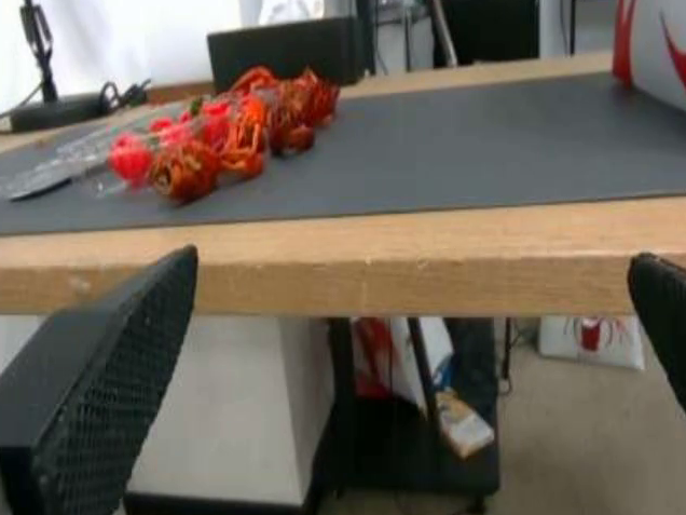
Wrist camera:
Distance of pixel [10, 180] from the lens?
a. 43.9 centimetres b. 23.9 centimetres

a

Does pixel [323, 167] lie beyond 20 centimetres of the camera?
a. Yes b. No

a

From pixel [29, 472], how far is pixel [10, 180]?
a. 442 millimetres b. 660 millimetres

a

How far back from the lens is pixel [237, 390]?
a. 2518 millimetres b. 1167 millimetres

b

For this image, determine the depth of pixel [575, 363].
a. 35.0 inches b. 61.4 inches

b

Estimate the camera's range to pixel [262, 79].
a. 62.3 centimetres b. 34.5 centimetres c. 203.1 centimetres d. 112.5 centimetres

a

